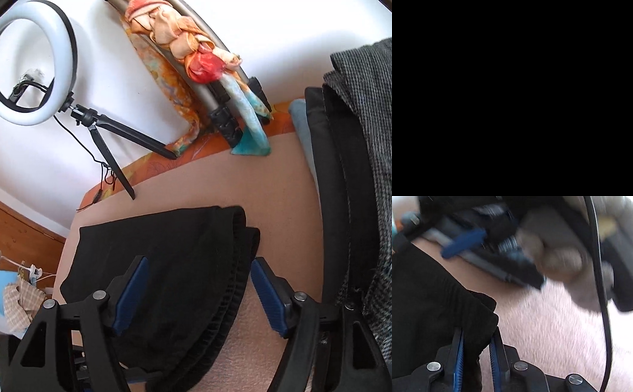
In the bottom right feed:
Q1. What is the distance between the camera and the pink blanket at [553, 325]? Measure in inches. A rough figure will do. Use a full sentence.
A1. In camera coordinates, the pink blanket at [553, 325] has a depth of 8 inches.

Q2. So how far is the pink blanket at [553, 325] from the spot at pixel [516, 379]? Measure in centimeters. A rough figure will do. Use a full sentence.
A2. Measured point to point, the pink blanket at [553, 325] and the spot at pixel [516, 379] are 15 centimeters apart.

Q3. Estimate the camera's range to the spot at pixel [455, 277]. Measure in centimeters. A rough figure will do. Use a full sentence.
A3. From the lens, the spot at pixel [455, 277] is about 23 centimeters away.

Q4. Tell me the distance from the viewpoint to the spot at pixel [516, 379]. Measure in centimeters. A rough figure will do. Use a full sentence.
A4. Along the camera's viewing axis, the spot at pixel [516, 379] is 7 centimeters out.

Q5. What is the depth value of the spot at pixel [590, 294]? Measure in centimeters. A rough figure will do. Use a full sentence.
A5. In camera coordinates, the spot at pixel [590, 294] has a depth of 10 centimeters.

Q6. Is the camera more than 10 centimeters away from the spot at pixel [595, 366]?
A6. yes

